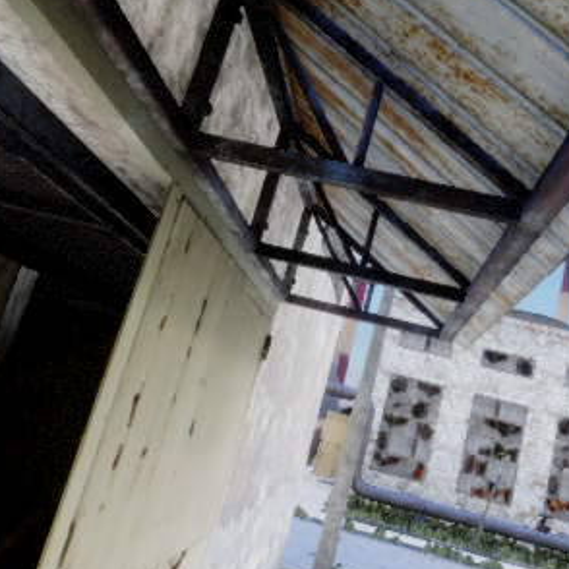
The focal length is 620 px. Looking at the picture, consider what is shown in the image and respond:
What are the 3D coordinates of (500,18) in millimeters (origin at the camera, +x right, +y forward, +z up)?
(613, 1673, 752)

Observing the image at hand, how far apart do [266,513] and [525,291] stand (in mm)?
5623

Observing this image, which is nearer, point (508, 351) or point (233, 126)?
point (233, 126)

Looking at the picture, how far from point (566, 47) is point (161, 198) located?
6.29ft

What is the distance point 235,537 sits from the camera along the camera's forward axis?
6.03m

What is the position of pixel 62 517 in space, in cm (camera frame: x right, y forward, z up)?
(-80, 239, -85)

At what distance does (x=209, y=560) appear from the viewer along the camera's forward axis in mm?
5163

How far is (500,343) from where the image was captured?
32.7 metres

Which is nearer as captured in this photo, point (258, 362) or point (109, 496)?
point (109, 496)

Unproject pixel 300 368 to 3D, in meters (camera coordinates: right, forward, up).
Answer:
(0.24, 7.73, -1.04)

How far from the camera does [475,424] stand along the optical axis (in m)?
49.2

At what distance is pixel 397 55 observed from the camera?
231 cm

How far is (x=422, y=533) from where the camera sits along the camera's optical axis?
25.3m

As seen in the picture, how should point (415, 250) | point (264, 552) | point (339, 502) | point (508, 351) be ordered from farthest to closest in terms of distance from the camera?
point (508, 351)
point (339, 502)
point (264, 552)
point (415, 250)

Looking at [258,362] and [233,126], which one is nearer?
[233,126]

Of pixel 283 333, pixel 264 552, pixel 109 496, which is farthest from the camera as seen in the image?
pixel 264 552

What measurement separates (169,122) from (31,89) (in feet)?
1.47

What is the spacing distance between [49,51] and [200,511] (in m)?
3.44

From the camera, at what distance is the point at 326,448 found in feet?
124

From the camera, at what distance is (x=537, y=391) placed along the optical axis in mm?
31892

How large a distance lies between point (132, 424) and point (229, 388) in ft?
5.16

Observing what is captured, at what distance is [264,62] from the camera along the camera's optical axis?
11.0ft

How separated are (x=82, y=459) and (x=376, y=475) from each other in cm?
3160
